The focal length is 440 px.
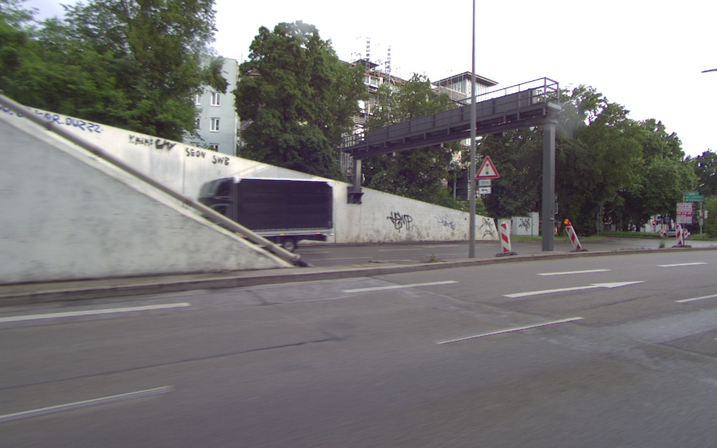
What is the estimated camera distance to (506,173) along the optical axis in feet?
140

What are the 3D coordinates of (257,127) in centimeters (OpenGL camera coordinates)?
(-643, 596, -2774)

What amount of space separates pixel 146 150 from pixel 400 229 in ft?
54.0

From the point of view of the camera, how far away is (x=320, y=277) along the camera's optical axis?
988 cm

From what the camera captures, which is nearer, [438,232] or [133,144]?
[133,144]

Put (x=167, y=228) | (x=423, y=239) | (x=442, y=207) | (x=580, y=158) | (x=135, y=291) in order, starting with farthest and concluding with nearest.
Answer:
(x=580, y=158) > (x=442, y=207) > (x=423, y=239) > (x=167, y=228) > (x=135, y=291)

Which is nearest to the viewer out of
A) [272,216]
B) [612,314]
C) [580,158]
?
[612,314]

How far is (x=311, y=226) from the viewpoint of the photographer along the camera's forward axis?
817 inches

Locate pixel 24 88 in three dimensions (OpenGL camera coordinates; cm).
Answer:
(-1621, 632, -2047)

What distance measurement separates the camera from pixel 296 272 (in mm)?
9825

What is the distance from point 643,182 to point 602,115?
28288 millimetres

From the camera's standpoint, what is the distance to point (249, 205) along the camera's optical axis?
62.2 ft

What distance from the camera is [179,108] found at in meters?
23.0

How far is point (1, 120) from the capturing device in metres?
7.48

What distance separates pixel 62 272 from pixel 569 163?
1744 inches

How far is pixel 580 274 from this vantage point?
445 inches

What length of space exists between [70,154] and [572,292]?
9.98 metres

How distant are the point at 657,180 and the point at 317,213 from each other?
59.9 meters

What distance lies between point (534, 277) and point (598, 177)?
43081mm

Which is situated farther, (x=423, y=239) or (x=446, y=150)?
(x=446, y=150)

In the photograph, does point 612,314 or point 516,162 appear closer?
point 612,314

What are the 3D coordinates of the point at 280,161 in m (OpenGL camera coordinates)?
(-4.92, 3.80, -27.26)

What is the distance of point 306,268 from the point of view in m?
10.1
